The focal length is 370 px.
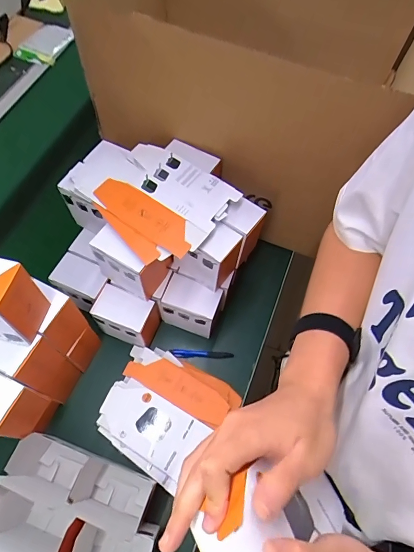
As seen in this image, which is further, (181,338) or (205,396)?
(181,338)

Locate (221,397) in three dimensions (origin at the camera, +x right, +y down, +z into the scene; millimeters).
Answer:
(26, 213, 650)

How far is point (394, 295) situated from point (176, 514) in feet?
0.819

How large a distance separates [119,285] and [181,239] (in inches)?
6.87

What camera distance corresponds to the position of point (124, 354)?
718 millimetres

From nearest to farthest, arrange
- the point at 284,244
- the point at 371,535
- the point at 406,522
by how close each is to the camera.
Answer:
the point at 406,522 → the point at 371,535 → the point at 284,244

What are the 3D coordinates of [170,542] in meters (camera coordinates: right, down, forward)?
(-0.025, 0.179, 0.248)

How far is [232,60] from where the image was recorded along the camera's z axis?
0.492 metres

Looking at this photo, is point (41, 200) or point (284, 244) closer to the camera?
point (284, 244)

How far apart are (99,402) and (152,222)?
361 mm

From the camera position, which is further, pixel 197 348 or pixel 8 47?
pixel 8 47

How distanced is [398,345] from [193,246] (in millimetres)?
329

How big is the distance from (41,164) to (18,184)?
7.9cm

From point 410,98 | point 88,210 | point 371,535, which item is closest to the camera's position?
point 371,535

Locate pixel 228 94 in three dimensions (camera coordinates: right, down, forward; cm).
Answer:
(3.3, -28.1, 57.4)

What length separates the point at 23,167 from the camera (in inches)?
34.22

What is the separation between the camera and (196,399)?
64.3 cm

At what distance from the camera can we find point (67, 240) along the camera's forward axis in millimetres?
936

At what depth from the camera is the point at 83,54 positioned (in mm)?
588

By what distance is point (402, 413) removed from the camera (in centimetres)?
30.5

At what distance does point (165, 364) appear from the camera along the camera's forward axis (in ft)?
2.202

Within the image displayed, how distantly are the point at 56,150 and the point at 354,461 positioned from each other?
82.3 centimetres

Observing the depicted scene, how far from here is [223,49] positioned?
48.4 centimetres
